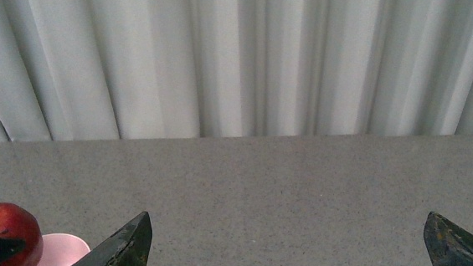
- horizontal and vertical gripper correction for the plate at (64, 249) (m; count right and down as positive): -0.25, 0.25
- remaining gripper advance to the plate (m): 0.22
